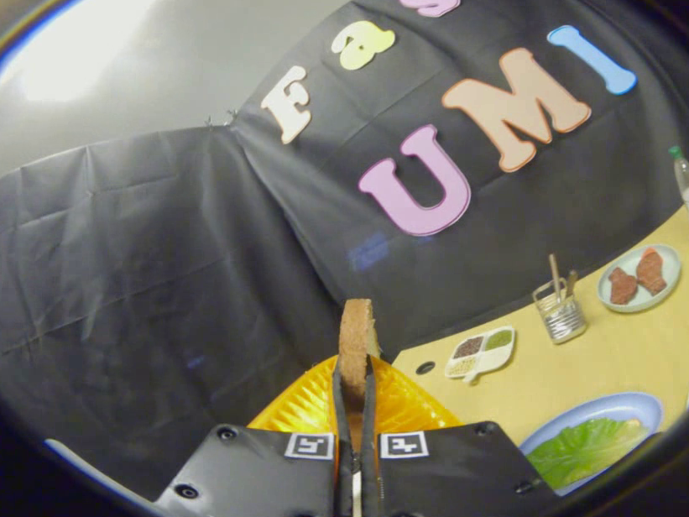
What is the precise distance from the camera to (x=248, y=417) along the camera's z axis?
0.624 metres

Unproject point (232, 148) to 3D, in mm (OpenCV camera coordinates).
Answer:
(-524, -571, 1098)

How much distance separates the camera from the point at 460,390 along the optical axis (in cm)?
47.4

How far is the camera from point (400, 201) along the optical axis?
84.3 centimetres

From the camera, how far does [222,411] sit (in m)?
0.594

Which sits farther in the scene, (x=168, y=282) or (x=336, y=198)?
(x=336, y=198)

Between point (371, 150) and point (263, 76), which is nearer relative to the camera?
point (371, 150)

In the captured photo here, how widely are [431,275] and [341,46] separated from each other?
40.32 inches

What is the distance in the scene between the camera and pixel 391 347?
1.017 m

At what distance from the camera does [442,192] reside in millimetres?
756

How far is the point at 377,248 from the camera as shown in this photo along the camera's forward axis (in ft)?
3.062

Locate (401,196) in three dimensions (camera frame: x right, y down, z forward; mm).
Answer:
(179, -223, 836)

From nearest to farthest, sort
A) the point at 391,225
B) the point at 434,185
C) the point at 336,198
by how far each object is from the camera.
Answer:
the point at 434,185 < the point at 391,225 < the point at 336,198

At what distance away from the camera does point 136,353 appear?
536mm

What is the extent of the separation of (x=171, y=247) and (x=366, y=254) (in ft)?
2.173

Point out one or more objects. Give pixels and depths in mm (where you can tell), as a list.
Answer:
- desk (619, 359)
- orange plate (308, 404): 96 mm
- upright bread slice (357, 340)

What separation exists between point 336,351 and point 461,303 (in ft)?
1.531

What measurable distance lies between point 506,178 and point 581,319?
0.474m
